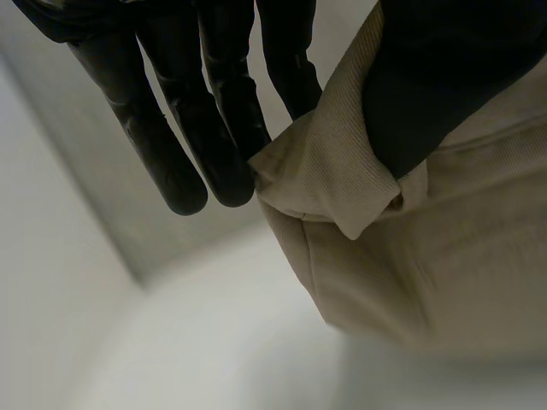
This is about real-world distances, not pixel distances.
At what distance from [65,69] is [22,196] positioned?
0.261m

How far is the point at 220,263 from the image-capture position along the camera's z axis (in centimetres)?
59.7

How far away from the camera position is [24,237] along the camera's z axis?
48.6cm

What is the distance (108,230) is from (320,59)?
0.563 m

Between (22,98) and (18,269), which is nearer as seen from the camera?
(18,269)

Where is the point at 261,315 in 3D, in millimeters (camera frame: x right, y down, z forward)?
(-15, 126, 390)

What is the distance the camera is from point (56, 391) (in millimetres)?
415

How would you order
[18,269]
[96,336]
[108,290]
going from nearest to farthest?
1. [18,269]
2. [96,336]
3. [108,290]

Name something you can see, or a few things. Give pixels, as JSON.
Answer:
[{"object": "cloth", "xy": [342, 180]}]

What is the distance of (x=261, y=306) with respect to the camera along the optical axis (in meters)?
0.408

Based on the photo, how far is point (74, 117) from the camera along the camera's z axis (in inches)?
25.32

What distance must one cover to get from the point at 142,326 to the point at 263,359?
0.262m

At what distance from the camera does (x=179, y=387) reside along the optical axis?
334 millimetres

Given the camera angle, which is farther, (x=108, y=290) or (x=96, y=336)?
(x=108, y=290)

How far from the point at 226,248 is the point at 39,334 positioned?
1.059 feet

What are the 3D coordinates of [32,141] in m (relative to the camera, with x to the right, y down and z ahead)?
(-0.442, -0.122, 0.608)

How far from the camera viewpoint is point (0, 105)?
0.567 metres

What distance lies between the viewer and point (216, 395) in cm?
30.0
